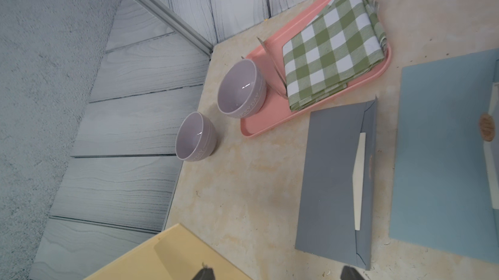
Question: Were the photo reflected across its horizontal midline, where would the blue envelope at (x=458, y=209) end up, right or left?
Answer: right

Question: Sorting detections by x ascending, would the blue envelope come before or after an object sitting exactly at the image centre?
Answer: after

